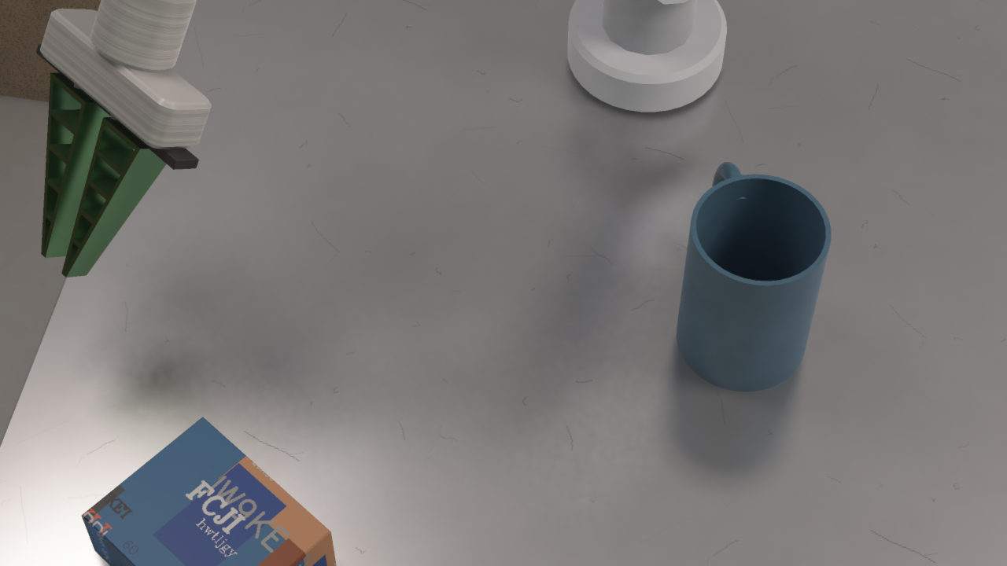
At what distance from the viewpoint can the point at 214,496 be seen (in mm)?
1009

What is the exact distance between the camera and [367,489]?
105.9 centimetres

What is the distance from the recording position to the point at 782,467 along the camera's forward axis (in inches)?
42.02

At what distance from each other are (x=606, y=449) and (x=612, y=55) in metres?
0.28

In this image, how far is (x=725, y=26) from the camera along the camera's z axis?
1225mm

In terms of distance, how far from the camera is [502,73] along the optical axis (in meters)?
1.24

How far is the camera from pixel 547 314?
1130 mm

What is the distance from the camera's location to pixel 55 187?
103.3cm

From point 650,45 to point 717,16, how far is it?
58mm

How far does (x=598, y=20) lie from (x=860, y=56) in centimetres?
18.0

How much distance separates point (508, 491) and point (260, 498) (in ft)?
0.47

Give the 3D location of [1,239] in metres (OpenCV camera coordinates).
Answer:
(-0.577, -0.050, 2.152)

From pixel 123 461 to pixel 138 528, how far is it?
8.1 centimetres

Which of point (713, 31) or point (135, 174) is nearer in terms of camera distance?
point (135, 174)

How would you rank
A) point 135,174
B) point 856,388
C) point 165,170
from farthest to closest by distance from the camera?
point 165,170 > point 856,388 > point 135,174

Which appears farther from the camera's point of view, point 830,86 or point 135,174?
point 830,86

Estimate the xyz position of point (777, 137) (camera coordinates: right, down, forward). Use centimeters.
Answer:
(17.7, -9.4, 121.1)

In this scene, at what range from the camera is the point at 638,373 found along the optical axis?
3.625 feet

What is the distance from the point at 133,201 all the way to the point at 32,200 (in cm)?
122.1

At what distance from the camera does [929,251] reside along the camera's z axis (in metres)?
1.16

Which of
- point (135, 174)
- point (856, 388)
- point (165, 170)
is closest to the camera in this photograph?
point (135, 174)

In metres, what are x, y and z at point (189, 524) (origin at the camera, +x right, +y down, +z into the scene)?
(-0.168, 0.129, 0.998)

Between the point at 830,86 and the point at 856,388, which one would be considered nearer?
the point at 856,388
